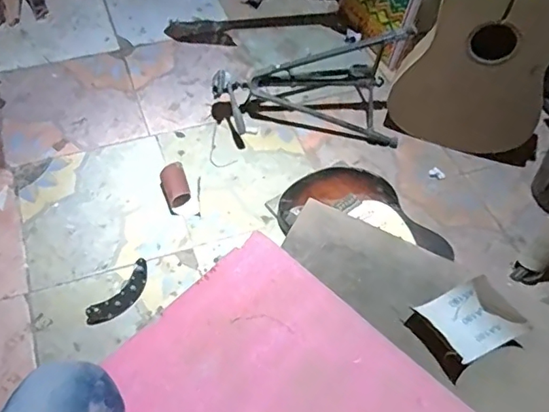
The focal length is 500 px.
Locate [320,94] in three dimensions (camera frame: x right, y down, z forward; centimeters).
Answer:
(14.0, -34.0, 157.1)

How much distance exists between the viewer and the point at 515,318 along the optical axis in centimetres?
72.8

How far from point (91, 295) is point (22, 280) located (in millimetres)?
178

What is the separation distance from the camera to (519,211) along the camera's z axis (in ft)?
4.658

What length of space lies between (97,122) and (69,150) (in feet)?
0.424

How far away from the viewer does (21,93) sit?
1.496m

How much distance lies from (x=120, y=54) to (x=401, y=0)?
880mm

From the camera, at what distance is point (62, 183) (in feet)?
4.381

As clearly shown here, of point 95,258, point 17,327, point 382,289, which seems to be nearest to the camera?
point 382,289

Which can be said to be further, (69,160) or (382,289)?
(69,160)

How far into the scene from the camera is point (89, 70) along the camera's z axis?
5.178ft

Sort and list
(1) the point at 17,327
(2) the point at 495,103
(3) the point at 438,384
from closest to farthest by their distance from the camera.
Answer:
(3) the point at 438,384
(1) the point at 17,327
(2) the point at 495,103

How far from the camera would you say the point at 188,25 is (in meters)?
1.707

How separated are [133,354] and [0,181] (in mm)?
854

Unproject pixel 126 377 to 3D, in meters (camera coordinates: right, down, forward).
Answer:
(-0.203, 0.235, 0.673)

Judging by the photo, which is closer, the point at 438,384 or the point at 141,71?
the point at 438,384

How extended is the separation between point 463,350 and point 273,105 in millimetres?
1006

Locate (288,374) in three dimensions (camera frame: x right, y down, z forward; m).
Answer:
(0.018, 0.233, 0.693)

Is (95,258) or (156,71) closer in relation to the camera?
(95,258)

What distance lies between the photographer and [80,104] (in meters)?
1.493

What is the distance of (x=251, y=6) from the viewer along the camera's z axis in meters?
1.813

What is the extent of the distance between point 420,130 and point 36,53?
1219 millimetres

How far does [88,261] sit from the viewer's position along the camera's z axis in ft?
3.984
